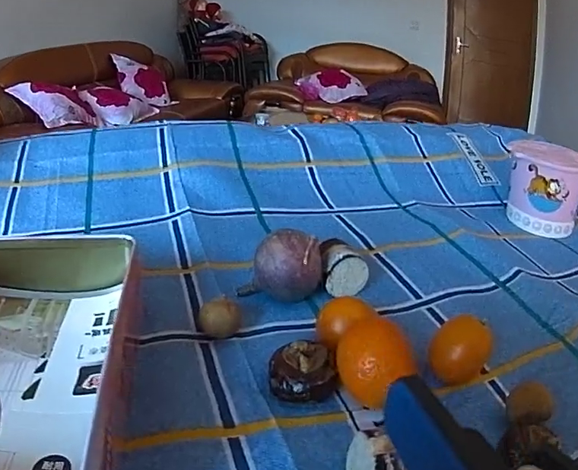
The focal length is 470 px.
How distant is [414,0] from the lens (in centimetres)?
378.5

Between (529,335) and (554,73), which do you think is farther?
(554,73)

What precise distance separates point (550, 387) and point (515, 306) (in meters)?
0.087

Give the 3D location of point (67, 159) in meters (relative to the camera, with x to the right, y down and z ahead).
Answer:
(-0.229, -0.081, 0.442)

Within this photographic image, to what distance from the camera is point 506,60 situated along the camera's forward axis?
12.557 ft

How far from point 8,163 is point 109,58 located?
2916mm

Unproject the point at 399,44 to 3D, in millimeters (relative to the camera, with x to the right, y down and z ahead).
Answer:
(1081, -1726, 3965)

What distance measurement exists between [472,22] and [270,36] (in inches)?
76.77

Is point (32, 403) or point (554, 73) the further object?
point (554, 73)

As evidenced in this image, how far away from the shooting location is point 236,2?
4128 mm

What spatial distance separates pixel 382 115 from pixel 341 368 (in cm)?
312.2

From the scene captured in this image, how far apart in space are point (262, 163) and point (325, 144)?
90mm

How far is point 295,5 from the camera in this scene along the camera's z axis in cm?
403.3

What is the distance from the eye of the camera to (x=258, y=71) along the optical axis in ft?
13.381

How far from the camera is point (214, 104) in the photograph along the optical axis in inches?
126.04

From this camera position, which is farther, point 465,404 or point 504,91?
point 504,91

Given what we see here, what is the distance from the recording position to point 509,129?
2.090 ft

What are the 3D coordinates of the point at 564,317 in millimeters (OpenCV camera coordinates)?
(204, 56, 292)

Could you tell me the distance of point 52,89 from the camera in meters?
2.121

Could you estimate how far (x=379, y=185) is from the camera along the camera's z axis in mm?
507

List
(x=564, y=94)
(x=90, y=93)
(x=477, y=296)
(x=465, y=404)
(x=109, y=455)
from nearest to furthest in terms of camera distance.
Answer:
1. (x=109, y=455)
2. (x=465, y=404)
3. (x=477, y=296)
4. (x=90, y=93)
5. (x=564, y=94)

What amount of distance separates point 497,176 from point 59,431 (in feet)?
1.827

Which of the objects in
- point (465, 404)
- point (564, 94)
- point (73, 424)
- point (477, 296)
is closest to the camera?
point (73, 424)
